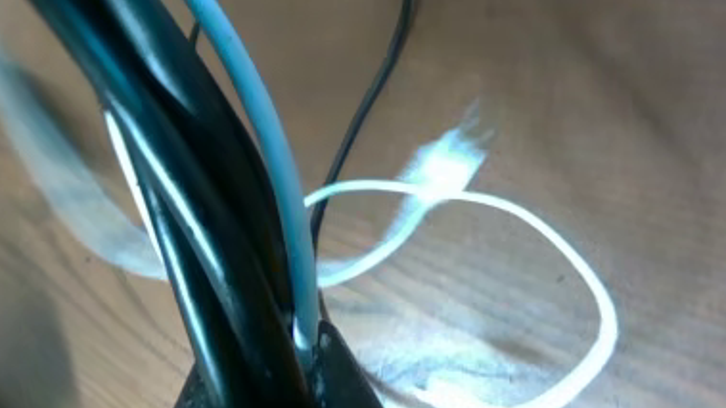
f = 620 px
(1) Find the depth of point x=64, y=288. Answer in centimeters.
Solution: 44.0
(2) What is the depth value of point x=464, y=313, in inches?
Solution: 12.4
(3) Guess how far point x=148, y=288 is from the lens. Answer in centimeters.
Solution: 40.5
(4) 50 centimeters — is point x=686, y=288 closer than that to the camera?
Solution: yes
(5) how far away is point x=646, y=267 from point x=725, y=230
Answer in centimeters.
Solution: 3.2
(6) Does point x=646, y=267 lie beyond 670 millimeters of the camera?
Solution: no
